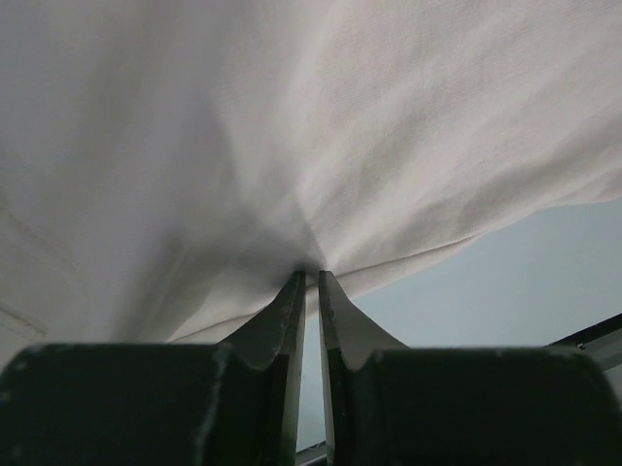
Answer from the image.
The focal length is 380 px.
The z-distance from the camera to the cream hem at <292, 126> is 10.3 cm.
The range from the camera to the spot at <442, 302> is 20.2 cm.
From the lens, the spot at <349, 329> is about 8.8 cm away.
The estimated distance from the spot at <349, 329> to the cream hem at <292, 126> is 5.5 cm.
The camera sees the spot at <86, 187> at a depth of 9.6 cm.
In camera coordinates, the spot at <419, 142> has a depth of 11.5 cm.
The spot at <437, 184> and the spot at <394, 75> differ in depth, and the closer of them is the spot at <394, 75>.
